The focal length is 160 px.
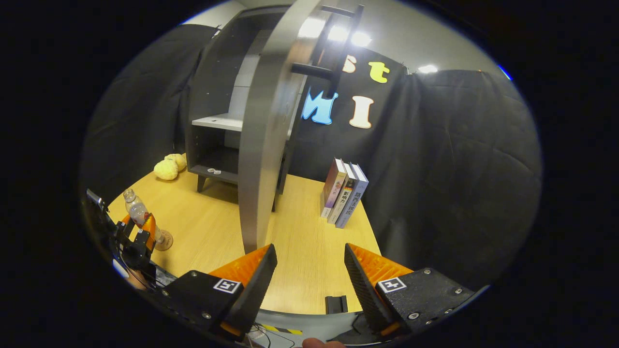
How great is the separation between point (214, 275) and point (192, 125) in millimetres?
457

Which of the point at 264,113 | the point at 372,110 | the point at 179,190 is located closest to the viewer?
the point at 264,113

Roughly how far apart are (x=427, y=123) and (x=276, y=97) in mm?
978

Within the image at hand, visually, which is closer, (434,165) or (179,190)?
(179,190)

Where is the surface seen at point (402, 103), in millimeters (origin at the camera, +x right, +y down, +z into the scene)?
(655, -596, 832)

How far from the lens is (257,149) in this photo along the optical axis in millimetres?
82

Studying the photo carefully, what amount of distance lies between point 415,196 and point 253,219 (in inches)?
34.08

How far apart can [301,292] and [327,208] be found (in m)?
0.344

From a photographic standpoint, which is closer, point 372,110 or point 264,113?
point 264,113

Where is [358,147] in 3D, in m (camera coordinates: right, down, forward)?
(0.315, -0.222, 0.956)

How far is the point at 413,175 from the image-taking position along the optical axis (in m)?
0.733

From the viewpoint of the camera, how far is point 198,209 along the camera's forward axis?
417mm

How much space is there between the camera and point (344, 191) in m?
0.482

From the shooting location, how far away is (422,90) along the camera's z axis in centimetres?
66.2

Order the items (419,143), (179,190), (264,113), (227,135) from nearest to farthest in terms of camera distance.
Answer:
(264,113) < (179,190) < (227,135) < (419,143)

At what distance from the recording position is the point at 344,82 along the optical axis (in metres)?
0.840

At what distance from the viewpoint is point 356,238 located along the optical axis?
510mm

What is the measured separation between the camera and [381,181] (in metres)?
0.918

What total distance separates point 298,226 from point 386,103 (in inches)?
41.46

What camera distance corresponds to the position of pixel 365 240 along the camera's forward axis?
0.510 metres

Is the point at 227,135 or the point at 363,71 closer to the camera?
the point at 227,135

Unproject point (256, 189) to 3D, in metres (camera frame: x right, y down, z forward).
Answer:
(-0.034, 0.008, 0.096)

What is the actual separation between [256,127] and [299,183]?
659mm
